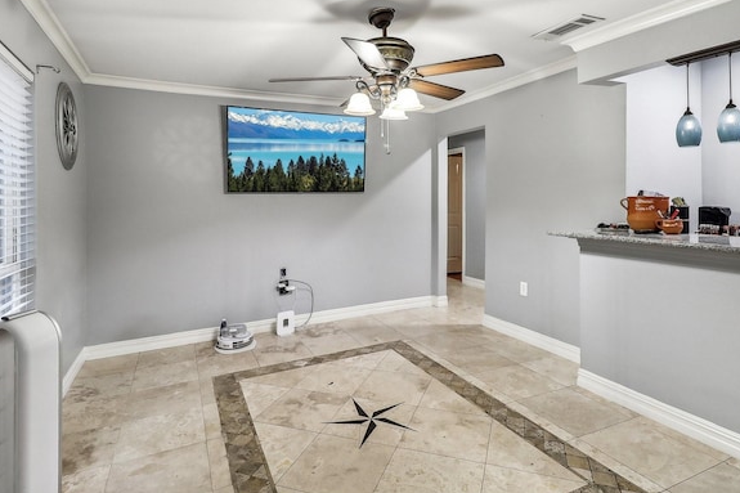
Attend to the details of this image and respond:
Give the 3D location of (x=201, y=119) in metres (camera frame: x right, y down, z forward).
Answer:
(-1.50, -1.13, 4.14)

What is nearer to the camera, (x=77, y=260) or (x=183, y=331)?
(x=77, y=260)

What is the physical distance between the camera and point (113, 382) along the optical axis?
10.9 feet

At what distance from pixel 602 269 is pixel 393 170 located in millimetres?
2650

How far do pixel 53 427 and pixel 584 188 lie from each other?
351cm

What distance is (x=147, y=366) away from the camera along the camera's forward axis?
3.66 meters

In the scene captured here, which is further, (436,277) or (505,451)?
(436,277)

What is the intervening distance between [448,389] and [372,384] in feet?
1.72

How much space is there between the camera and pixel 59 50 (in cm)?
299

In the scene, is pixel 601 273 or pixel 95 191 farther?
pixel 95 191

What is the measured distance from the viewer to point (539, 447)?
234 cm

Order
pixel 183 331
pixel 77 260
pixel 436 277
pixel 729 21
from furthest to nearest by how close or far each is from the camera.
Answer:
1. pixel 436 277
2. pixel 183 331
3. pixel 77 260
4. pixel 729 21

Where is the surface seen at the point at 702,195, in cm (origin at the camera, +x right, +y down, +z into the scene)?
(267, -41, 363)

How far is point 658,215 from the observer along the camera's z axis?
272cm

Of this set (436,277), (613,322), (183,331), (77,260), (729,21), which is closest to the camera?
(729,21)

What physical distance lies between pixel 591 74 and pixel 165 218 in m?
3.52

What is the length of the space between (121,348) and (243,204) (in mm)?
1606

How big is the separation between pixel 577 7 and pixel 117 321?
408 centimetres

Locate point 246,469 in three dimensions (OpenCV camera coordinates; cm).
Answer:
(-59, 107, 223)

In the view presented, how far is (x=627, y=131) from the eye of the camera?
122 inches

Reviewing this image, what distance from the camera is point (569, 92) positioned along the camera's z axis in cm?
349

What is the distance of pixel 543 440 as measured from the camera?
2400 millimetres

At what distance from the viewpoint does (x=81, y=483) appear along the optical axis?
2.14 metres
